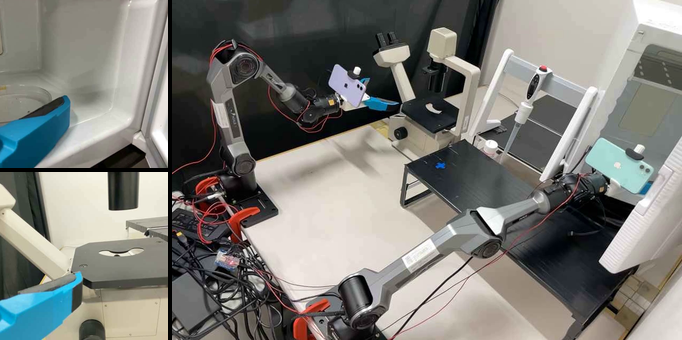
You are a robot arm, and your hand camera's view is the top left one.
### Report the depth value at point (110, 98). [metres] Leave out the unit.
0.184

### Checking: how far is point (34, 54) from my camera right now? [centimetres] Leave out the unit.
30.3

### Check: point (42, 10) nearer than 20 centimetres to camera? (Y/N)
N

